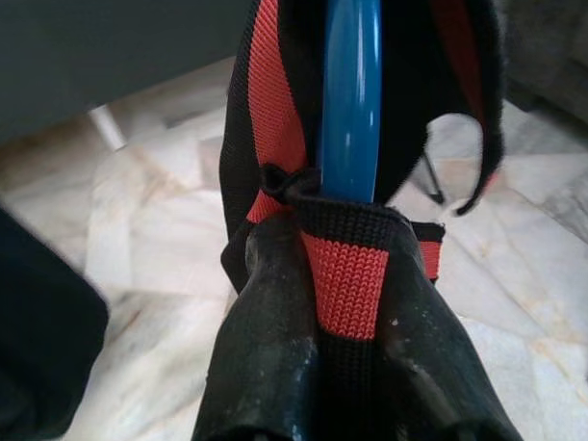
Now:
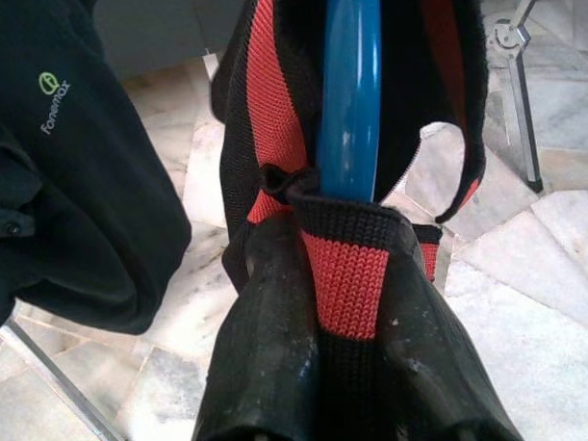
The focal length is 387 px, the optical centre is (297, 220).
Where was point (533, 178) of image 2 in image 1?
[434, 191]
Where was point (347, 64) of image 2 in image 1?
moved
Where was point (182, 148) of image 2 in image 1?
[81, 209]
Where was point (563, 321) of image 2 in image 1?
[480, 328]
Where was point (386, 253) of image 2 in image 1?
on the gripper
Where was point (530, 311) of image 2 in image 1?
hidden
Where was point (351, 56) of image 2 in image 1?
moved
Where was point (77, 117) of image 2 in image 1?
out of view
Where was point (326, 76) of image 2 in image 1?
on the gripper
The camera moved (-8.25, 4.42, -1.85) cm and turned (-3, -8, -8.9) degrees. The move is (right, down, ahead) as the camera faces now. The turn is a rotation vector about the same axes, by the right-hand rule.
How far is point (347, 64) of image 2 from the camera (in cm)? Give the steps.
Same point in image 1: it moved, so can't triangulate
Estimated depth: about 6.3 cm
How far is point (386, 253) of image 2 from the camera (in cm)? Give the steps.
Same point in image 1: it moves with the camera, so can't triangulate
Estimated depth: about 6.0 cm
